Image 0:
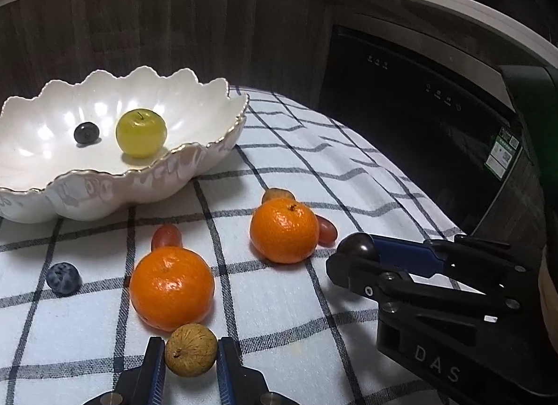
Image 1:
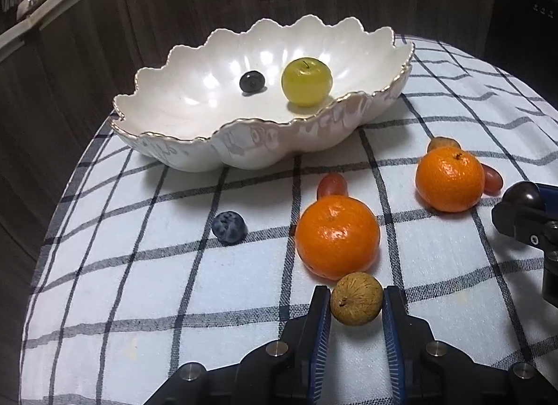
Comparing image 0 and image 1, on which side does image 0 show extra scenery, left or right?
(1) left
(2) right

2

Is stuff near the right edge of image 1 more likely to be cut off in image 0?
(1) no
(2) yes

1

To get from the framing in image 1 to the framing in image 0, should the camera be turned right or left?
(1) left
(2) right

2

